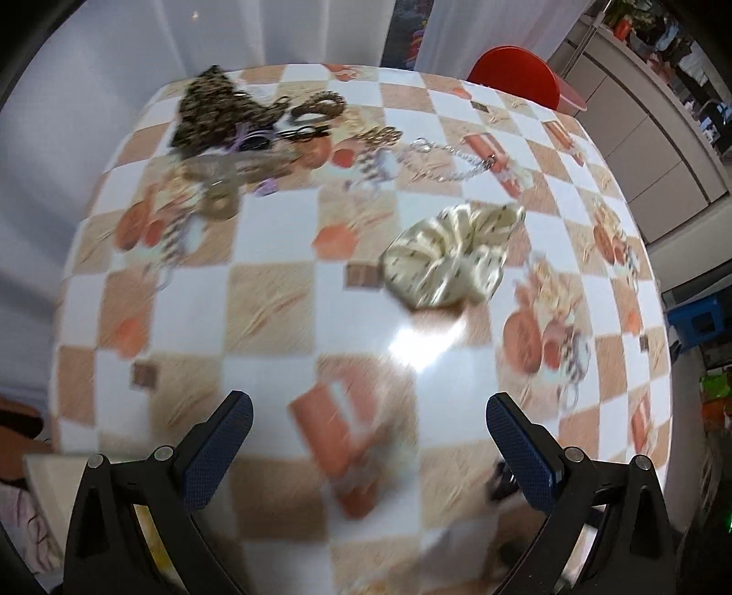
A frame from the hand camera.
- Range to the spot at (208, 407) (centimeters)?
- Somewhere near 15.8 cm.
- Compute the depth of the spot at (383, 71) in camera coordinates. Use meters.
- Approximately 0.287 m.
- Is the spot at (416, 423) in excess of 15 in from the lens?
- No.
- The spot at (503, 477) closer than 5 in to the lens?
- No.
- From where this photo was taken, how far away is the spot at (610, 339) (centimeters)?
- Maybe 21.7 cm.
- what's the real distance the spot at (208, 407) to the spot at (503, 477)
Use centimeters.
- Estimated: 21.6 cm.
